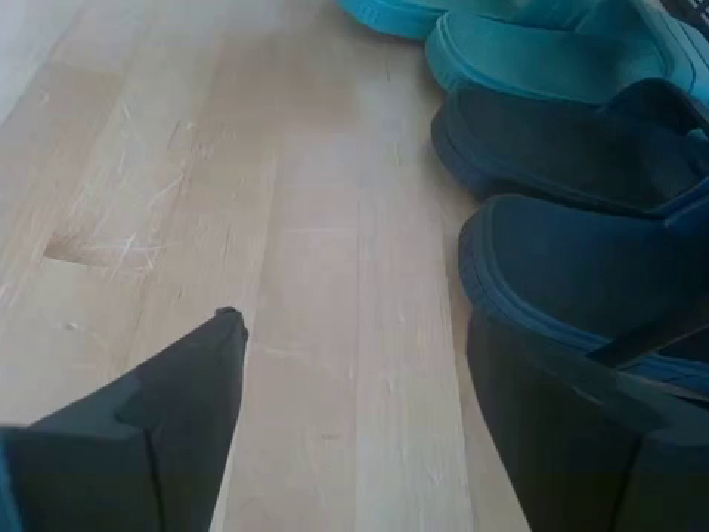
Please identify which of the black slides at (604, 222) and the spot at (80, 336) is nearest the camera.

The spot at (80, 336).

